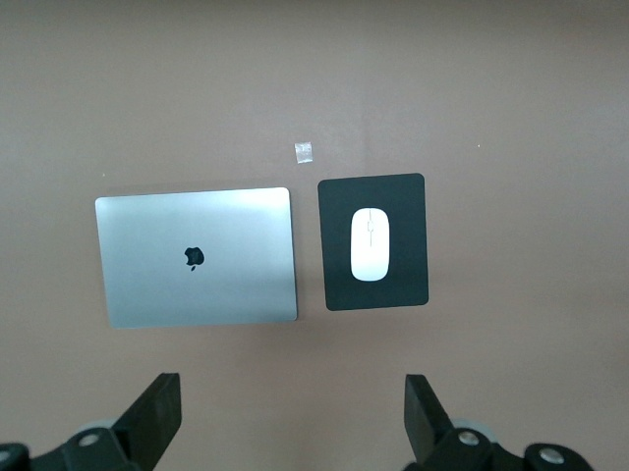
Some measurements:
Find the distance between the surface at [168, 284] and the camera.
23.8 in.

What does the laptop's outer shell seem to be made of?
Metal, probably aluminium

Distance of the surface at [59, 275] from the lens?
24.2 in.

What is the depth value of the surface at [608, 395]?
24.3 in.

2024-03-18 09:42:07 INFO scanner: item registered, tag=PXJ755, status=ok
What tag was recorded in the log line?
PXJ755

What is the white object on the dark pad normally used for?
It is a computer mouse, used to move the pointer and click on things on a screen.

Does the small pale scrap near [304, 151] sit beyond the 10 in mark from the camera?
Yes.

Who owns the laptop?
I can't tell who owns it from this photo.

